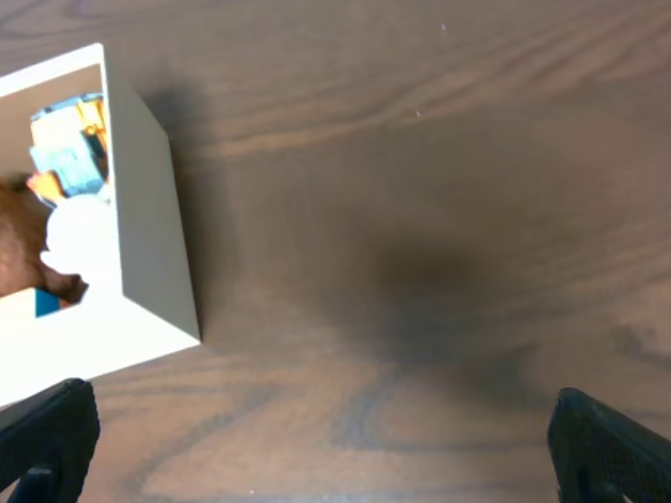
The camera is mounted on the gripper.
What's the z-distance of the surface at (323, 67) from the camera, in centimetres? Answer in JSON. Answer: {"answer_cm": 40.3}
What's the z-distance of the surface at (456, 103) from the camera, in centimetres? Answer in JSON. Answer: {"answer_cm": 37.0}
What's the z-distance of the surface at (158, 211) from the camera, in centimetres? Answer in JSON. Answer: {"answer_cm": 31.1}
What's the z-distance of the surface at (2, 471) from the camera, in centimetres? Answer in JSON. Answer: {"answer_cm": 6.8}
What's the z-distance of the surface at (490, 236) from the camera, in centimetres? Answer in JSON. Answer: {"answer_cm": 32.2}
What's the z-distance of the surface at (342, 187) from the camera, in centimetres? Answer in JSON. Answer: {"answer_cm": 35.3}
